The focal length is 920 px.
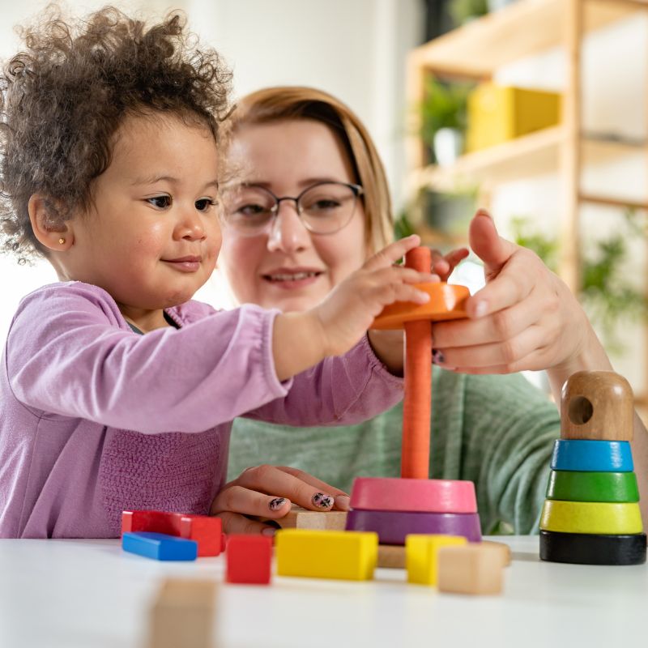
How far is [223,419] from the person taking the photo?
74 cm

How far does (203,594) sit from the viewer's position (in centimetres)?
38

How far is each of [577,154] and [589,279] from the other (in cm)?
39

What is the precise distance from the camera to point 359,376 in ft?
3.38

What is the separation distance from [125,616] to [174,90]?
0.72 meters

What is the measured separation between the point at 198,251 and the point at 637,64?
7.95 feet

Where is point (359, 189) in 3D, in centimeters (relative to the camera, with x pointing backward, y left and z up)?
(-163, -6, 24)

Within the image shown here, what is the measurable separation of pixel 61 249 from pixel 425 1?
3479 millimetres

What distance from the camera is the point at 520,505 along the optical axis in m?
1.35

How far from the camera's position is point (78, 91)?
102 centimetres

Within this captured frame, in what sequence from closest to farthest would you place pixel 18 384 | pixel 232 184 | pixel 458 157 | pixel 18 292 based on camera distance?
pixel 18 384 → pixel 232 184 → pixel 18 292 → pixel 458 157

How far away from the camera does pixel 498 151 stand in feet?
10.7

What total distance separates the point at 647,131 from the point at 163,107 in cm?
233

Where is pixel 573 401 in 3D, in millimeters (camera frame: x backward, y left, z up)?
(-783, -213, -66)

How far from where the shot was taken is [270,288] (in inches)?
63.2

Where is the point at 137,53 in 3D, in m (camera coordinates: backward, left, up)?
(-1.07, 0.22, 0.32)

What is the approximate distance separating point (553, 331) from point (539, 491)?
49cm

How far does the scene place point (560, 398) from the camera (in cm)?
80

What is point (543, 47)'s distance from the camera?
344cm

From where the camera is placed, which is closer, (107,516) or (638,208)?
(107,516)

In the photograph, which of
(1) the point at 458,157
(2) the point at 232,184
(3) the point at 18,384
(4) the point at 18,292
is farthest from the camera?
(1) the point at 458,157

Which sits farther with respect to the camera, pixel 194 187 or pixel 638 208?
pixel 638 208

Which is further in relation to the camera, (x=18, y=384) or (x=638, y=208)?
(x=638, y=208)
